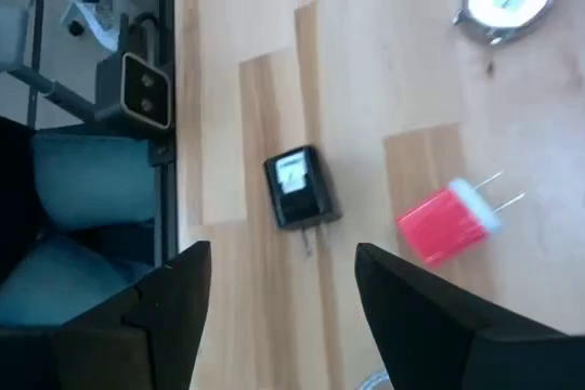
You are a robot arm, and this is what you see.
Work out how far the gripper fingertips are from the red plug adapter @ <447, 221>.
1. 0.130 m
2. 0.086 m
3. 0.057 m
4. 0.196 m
2

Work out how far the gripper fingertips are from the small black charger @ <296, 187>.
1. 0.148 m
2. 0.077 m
2

